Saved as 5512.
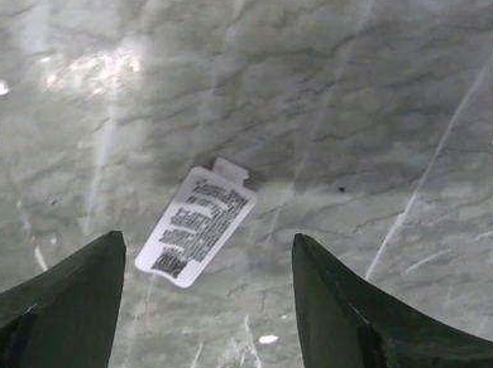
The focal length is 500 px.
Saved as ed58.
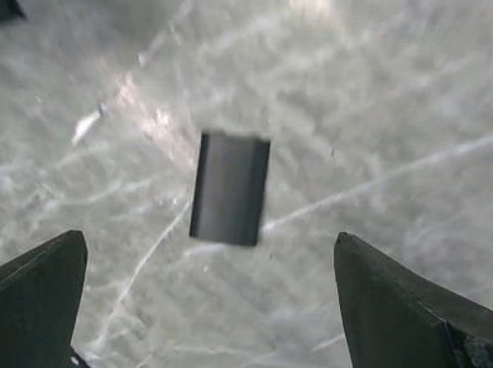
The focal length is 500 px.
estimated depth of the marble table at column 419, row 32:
25 centimetres
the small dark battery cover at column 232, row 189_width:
4 centimetres
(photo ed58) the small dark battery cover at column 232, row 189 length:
6 centimetres
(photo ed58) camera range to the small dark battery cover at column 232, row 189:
28 centimetres
